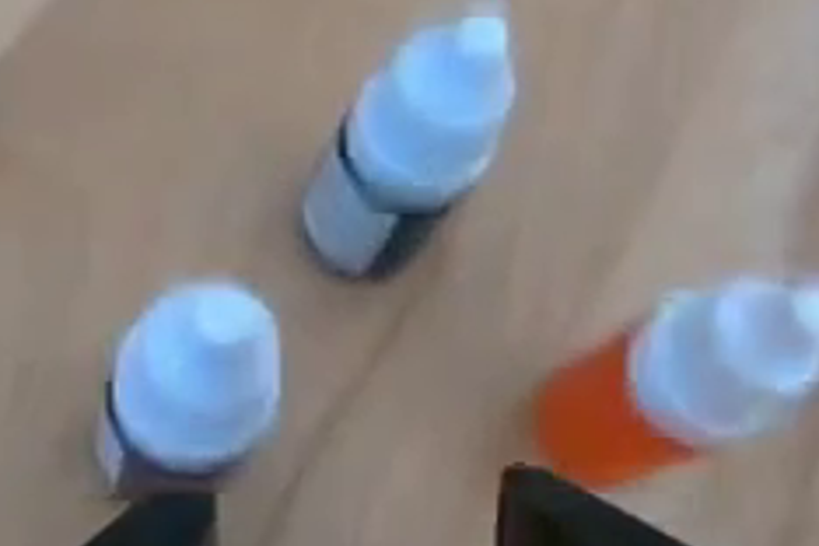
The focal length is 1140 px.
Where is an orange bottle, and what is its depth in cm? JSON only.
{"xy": [701, 379], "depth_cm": 12.9}
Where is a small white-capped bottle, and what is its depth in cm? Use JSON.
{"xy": [421, 134], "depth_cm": 13.1}
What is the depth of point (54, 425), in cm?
14.8
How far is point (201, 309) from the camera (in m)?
0.108
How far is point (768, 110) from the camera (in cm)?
18.9
